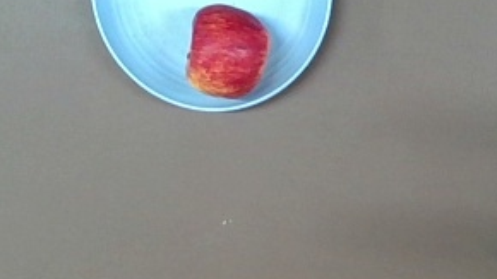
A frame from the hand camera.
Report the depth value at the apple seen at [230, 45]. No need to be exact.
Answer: That's 20 inches.
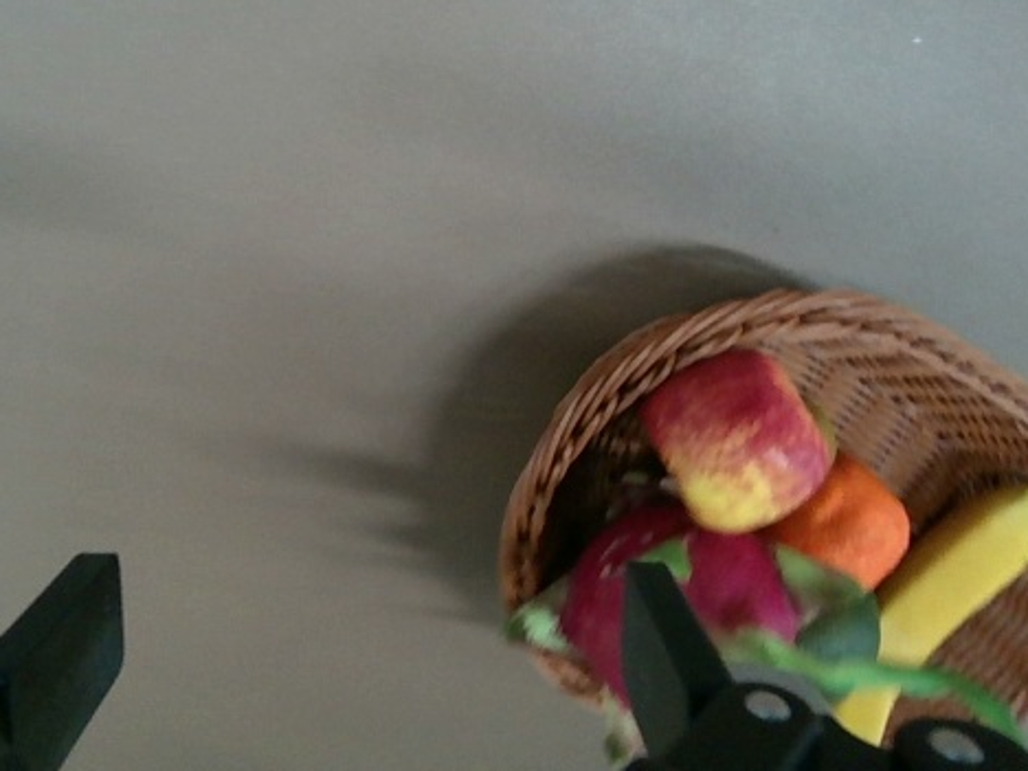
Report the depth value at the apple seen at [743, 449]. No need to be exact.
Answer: That's 13 inches.
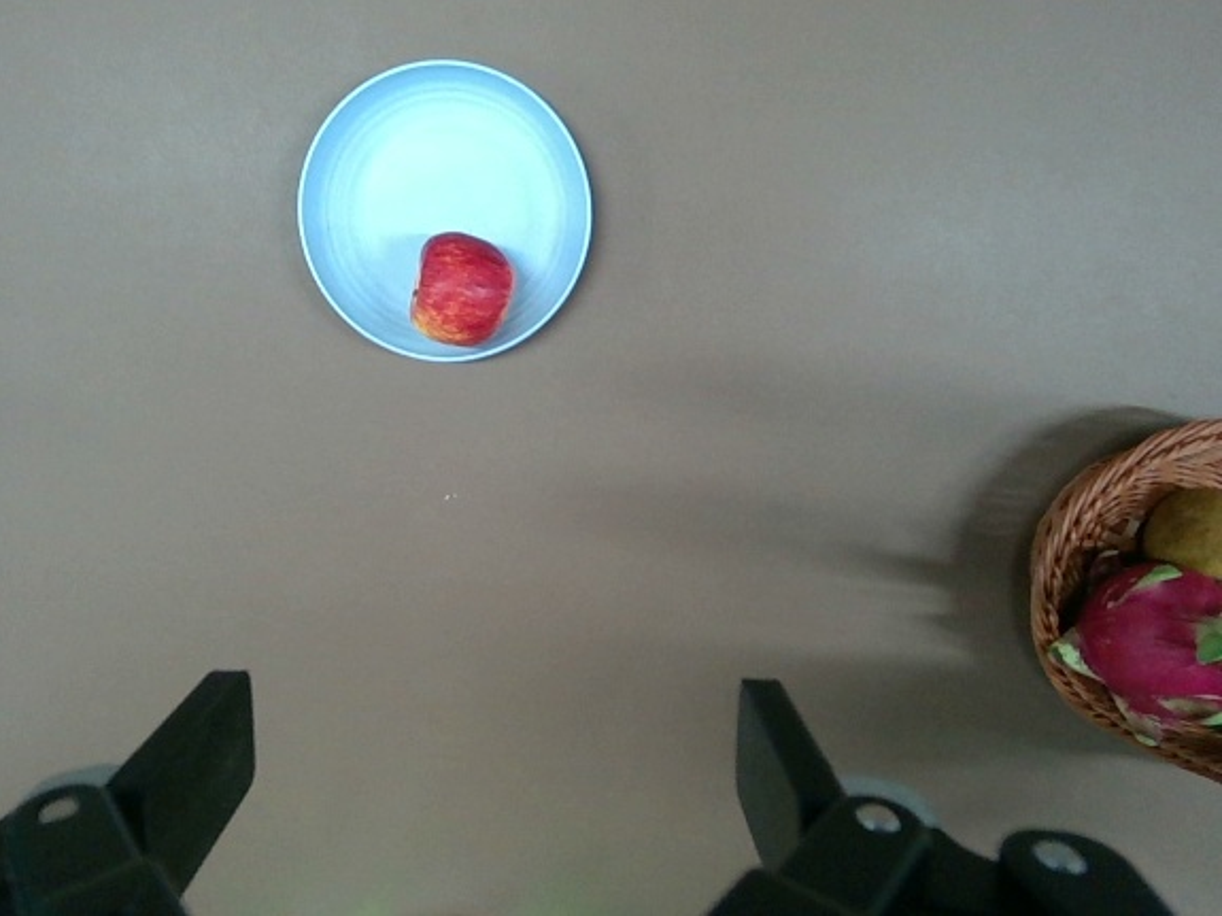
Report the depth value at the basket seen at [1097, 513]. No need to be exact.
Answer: That's 24 inches.
